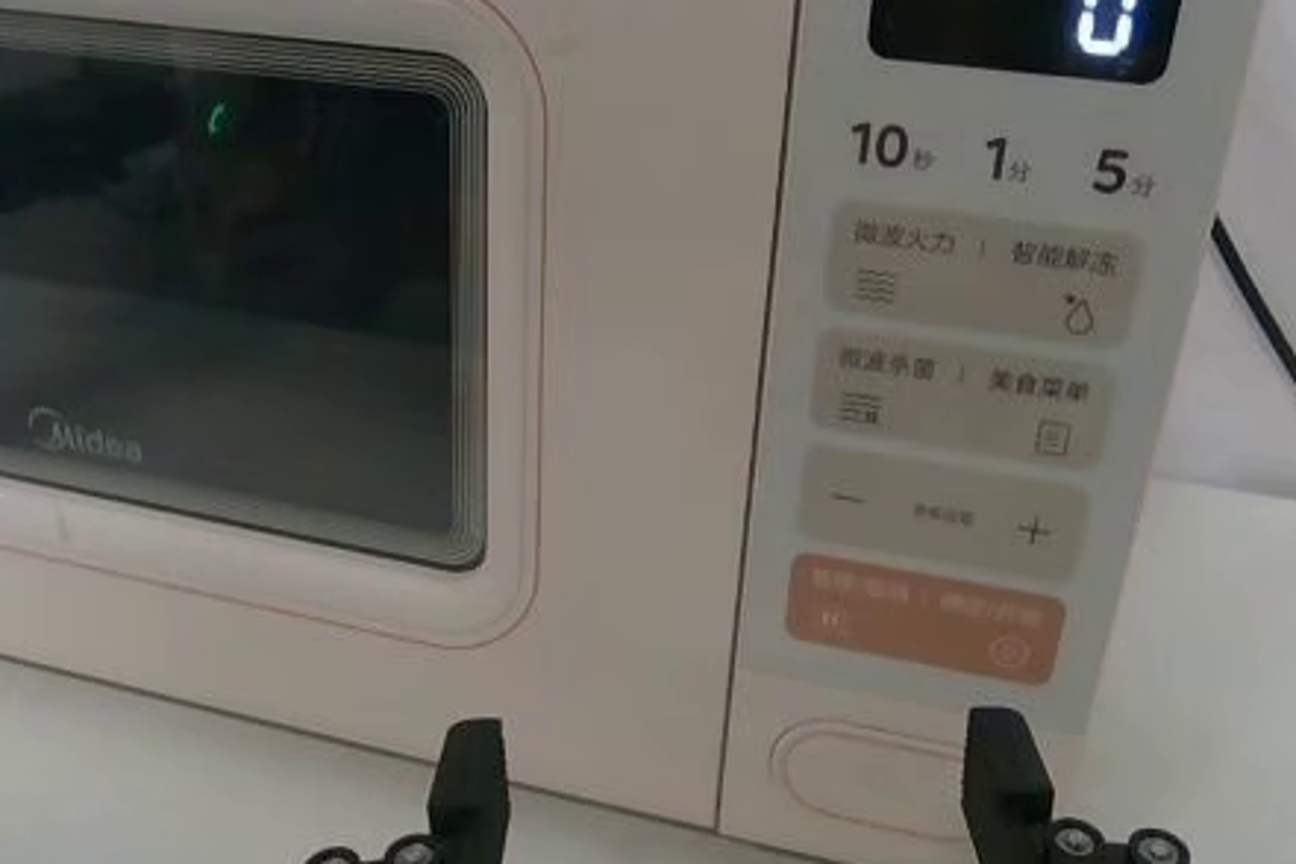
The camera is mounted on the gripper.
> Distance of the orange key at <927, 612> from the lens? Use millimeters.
254mm
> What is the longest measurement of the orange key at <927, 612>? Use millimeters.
59mm
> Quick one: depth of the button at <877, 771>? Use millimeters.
272mm
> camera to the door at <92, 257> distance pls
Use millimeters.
285mm
